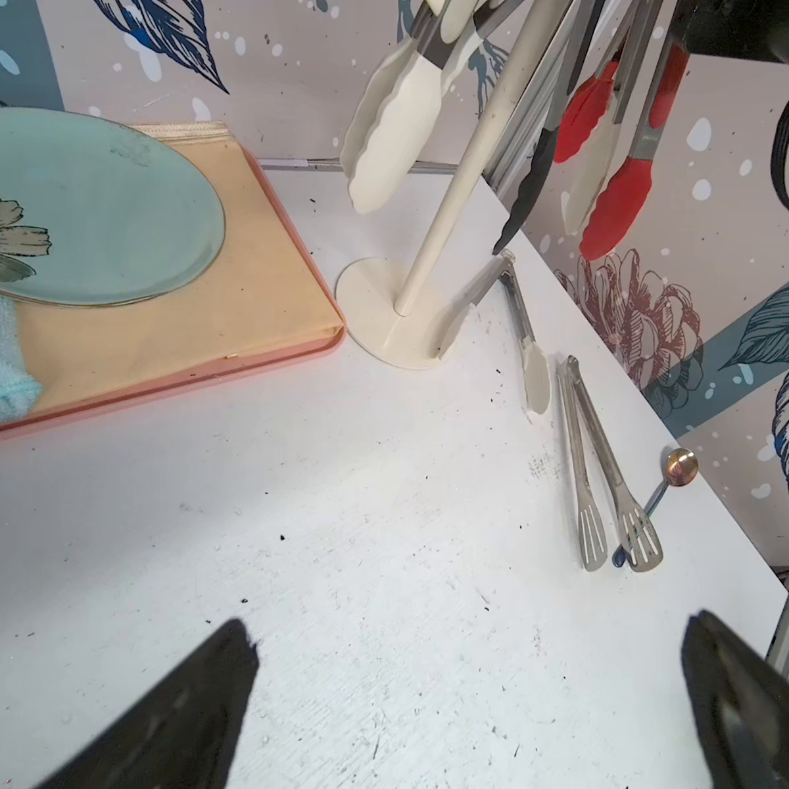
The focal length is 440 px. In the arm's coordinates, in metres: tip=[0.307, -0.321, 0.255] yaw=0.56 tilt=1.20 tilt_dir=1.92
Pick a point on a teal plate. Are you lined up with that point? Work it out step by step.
Teal plate: at (45, 204)
Where the gripper would land, going straight down: (269, 721)
Gap right in the image: about -0.247 m
Gap up in the image: about 0.297 m
Image right, in the arm's axes = (cos(yaw), sin(yaw)) = (cos(0.56), sin(0.56)) = (0.847, 0.531)
Image up, in the arm's axes = (-sin(yaw), cos(yaw)) = (-0.531, 0.847)
Move = gap right * image right + gap up * image up = -0.247 * (0.847, 0.531) + 0.297 * (-0.531, 0.847) = (-0.367, 0.120) m
Goal = tip + move = (0.307, -0.321) + (-0.367, 0.120) = (-0.060, -0.201) m
Distance to move = sqrt((-0.367)^2 + 0.120^2) = 0.386 m
Lined up (within 0.02 m)? 0.386 >= 0.02, so no
